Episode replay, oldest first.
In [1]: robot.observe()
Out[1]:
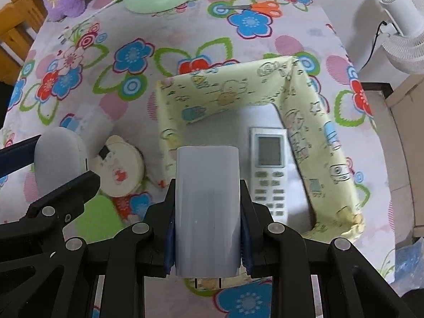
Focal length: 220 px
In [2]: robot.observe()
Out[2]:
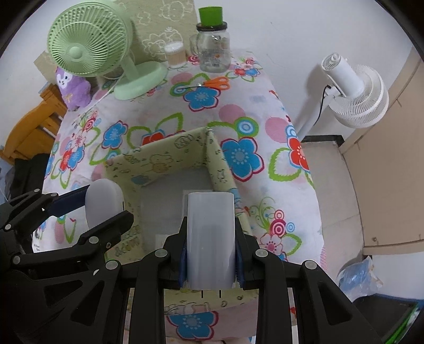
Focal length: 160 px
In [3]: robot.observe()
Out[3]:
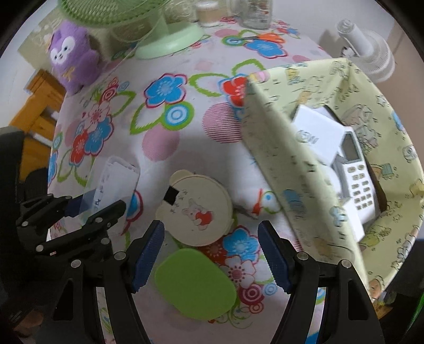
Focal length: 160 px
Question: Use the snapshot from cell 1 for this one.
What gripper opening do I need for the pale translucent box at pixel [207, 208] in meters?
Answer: approx. 0.026 m

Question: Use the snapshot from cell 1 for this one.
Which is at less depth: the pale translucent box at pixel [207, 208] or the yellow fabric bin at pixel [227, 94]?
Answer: the pale translucent box

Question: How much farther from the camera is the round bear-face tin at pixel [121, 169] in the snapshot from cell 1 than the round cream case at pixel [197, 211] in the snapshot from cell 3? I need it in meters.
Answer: 0.104 m

